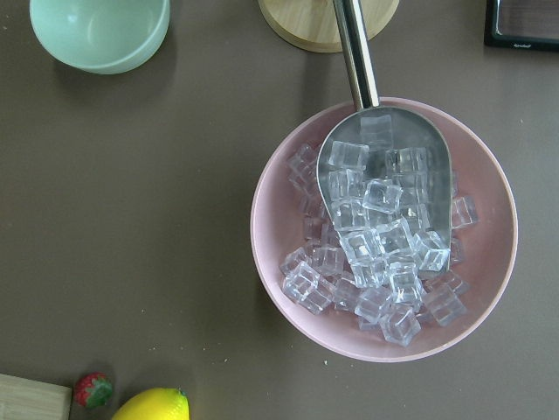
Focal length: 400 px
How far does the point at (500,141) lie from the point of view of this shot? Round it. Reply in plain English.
About 40 centimetres from the camera.
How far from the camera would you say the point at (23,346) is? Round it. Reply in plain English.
Approximately 42 centimetres.
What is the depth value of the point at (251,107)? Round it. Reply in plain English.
Depth: 42 centimetres.
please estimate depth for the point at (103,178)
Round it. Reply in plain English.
Somewhere near 42 centimetres.
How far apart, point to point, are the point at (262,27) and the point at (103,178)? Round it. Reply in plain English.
About 23 centimetres, straight-line.
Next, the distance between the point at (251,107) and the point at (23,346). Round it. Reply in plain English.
That's roughly 34 centimetres.
